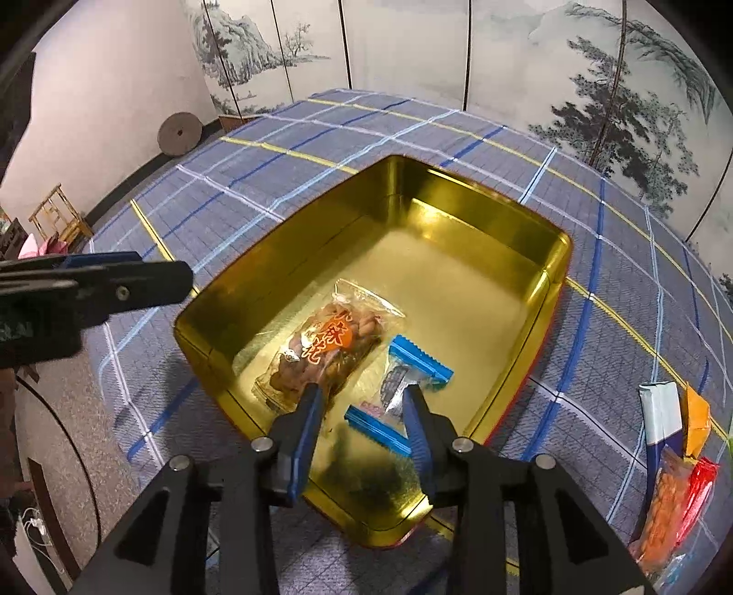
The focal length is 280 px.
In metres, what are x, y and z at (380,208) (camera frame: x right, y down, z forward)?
(0.019, -0.103, 0.252)

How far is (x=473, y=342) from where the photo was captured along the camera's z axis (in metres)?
0.181

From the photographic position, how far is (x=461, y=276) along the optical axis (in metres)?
0.209

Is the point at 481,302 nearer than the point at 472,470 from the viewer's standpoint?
No

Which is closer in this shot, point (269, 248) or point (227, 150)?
point (269, 248)

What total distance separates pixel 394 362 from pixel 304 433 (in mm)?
91

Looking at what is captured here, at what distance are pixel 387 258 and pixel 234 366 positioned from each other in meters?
0.144

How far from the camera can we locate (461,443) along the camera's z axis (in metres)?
0.075

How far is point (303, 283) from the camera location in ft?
0.705

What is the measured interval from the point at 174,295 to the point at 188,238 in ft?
0.719

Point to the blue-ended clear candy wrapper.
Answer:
(398, 388)

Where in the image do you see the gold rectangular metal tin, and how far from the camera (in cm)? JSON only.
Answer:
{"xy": [557, 261], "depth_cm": 17.6}

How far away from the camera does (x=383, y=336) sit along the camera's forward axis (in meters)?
0.185

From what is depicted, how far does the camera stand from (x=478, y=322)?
0.188m

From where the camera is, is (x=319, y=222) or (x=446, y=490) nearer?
(x=446, y=490)

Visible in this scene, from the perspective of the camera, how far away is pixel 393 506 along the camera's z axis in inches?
5.20

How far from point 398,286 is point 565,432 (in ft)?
0.531

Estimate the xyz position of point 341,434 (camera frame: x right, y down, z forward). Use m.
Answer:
(-0.011, 0.070, 0.158)

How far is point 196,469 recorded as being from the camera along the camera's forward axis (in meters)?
0.061
